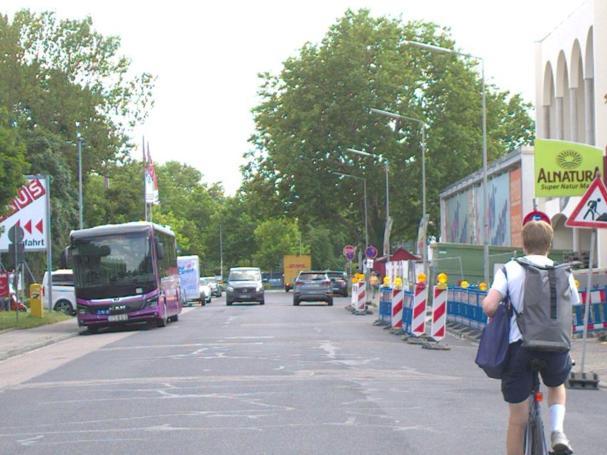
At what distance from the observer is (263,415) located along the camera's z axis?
22187 mm

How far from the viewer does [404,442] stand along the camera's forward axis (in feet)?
61.2

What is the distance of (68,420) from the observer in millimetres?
22316

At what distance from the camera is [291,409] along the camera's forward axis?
23.3 metres

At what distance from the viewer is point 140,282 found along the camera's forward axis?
6105 cm

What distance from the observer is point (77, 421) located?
877 inches

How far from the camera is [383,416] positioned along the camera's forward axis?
2211 centimetres

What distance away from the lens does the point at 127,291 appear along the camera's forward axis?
60.9m
